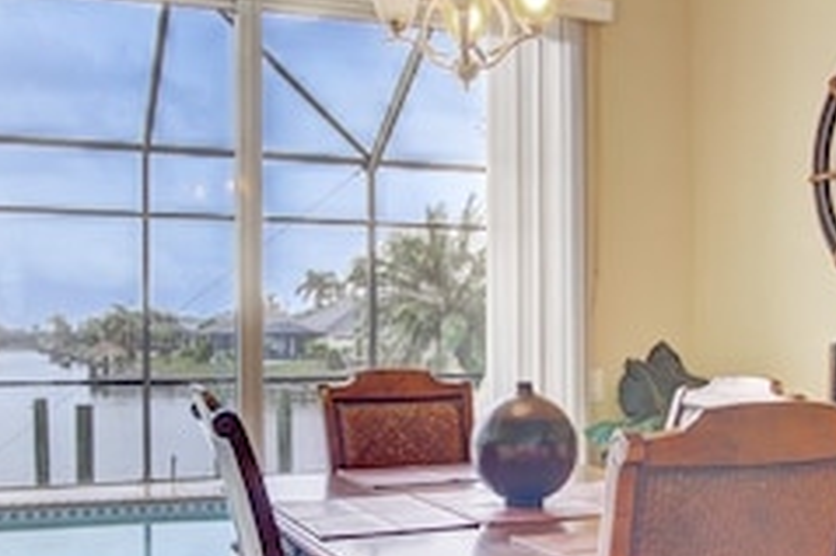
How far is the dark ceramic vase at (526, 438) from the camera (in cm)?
236.3
